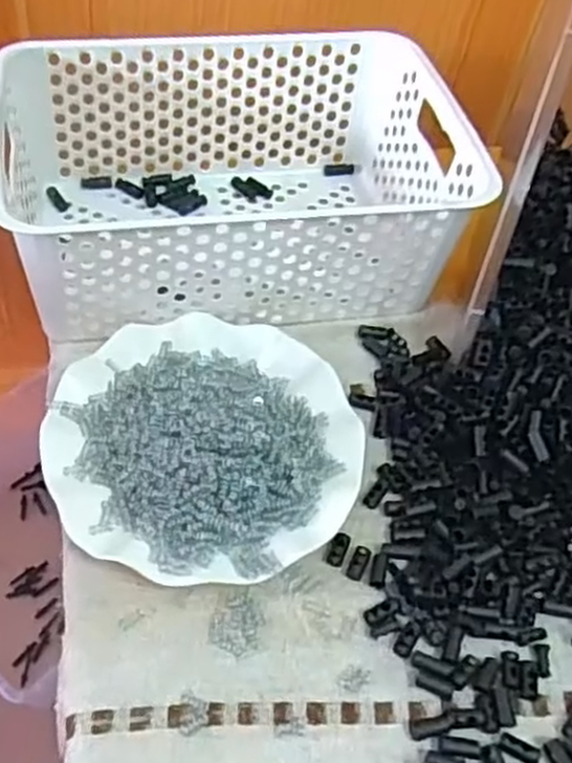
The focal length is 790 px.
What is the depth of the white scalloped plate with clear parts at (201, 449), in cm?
45.8
